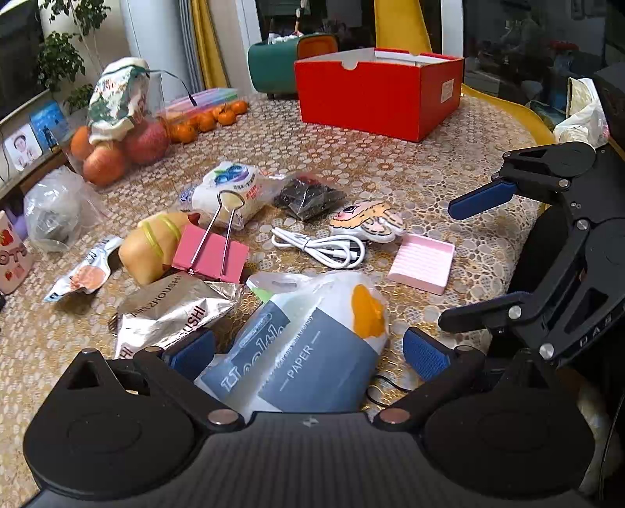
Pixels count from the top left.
From where this photo was taken, how far away is the surface at (165, 227)?
I'd estimate 211 millimetres.
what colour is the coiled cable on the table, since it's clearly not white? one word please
white
What depth does the camera see the surface at (401, 206) at?
Estimated at 262 millimetres.
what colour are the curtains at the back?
yellow
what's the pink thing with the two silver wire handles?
a binder clip
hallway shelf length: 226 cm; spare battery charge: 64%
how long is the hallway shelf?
the hallway shelf is 226 cm long.
